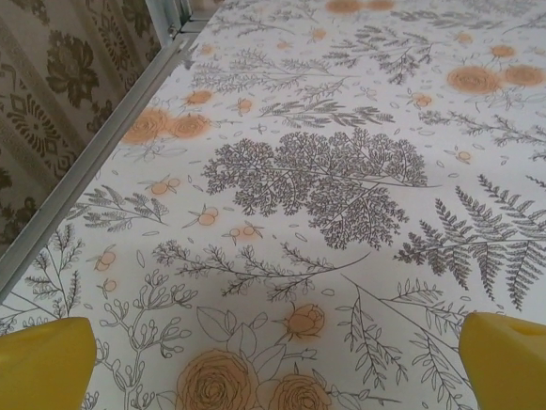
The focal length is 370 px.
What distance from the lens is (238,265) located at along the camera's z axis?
8.64 inches

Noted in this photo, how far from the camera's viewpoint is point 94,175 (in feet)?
0.986

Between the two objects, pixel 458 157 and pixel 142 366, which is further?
pixel 458 157

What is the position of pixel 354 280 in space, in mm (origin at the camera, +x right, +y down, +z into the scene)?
(46, 42, 207)

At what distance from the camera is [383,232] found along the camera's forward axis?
0.735 ft

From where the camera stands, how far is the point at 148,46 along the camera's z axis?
0.461 metres

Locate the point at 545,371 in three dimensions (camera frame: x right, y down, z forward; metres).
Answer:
(0.050, 0.031, 0.068)

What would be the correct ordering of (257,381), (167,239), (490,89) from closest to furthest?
(257,381), (167,239), (490,89)

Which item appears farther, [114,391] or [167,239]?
[167,239]

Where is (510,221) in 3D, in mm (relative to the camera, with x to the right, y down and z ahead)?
(143, 10, 220)

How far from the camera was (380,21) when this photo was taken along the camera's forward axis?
15.06 inches

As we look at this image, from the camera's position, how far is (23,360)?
0.069 metres

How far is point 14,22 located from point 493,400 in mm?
379

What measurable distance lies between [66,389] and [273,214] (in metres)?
0.170

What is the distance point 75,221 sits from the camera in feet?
0.828

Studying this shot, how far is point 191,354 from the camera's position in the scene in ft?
0.624

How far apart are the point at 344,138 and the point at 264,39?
0.174 meters

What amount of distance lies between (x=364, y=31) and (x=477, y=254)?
0.264 metres

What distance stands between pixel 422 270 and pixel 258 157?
0.448ft

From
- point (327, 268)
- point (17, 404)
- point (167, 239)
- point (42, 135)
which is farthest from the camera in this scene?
point (42, 135)

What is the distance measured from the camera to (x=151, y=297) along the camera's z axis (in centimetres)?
21.1

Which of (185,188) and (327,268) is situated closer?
(327,268)

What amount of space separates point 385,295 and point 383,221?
0.049 metres
